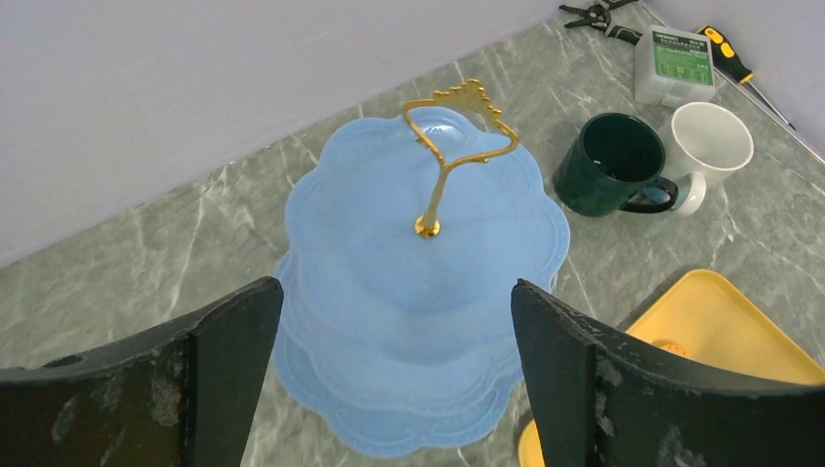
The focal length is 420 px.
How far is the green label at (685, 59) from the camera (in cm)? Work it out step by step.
True size ~ 7.6 cm
Edge pixels: (654, 53), (710, 64)
Size in the image = sqrt((710 - 654)**2 + (64 - 53)**2) = 57 px
Distance = focal length * true size / size in the image = 420 * 7.6 / 57 = 56.0 cm
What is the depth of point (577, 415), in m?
0.091
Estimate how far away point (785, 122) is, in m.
0.599
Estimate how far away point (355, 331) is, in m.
0.212
